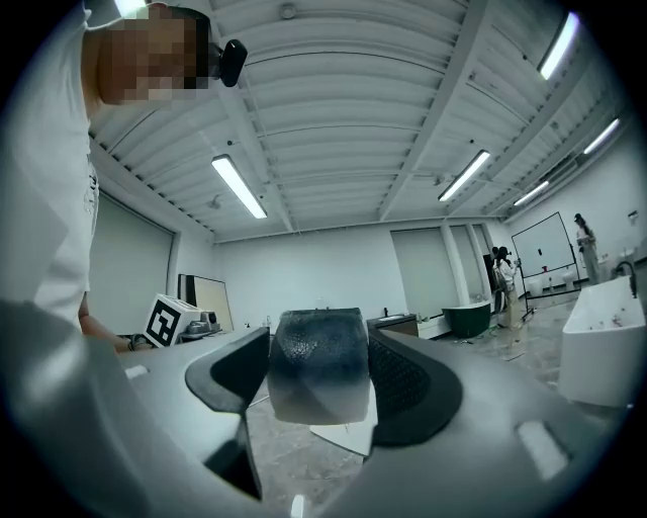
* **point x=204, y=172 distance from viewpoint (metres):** 1.64
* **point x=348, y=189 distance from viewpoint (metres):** 2.48
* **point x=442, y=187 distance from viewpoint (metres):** 2.45
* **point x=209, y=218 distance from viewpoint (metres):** 2.69
